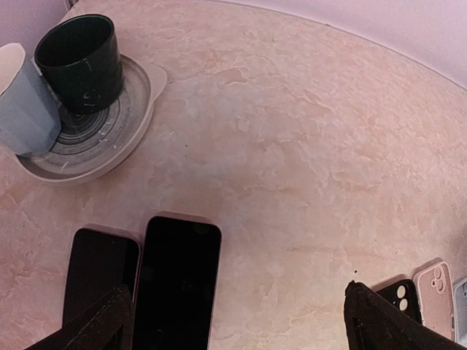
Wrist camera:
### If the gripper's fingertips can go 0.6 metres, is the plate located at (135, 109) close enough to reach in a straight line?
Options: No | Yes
Yes

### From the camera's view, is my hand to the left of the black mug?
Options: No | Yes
No

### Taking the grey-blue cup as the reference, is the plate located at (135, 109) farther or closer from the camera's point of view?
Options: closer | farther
farther

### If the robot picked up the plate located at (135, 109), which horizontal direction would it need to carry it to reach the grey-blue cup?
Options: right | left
left

